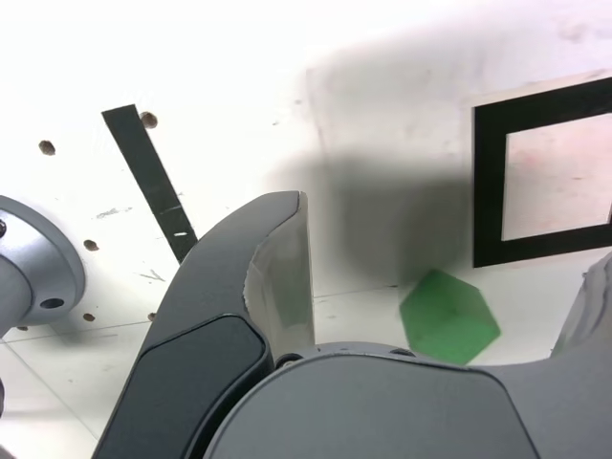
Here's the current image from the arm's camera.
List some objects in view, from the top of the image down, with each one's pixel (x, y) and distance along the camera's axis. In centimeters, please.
1. black square frame: [492, 122], 19.4 cm
2. black tape strip: [124, 124], 20.1 cm
3. green cube: [445, 317], 21.4 cm

